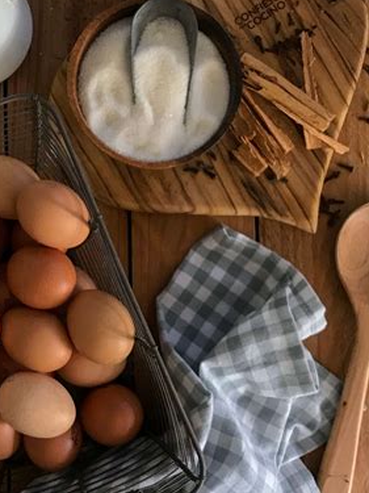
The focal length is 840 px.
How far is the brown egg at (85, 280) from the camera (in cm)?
66.3
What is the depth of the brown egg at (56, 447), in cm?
66.3
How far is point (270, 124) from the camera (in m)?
0.721
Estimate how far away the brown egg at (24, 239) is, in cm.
66.9
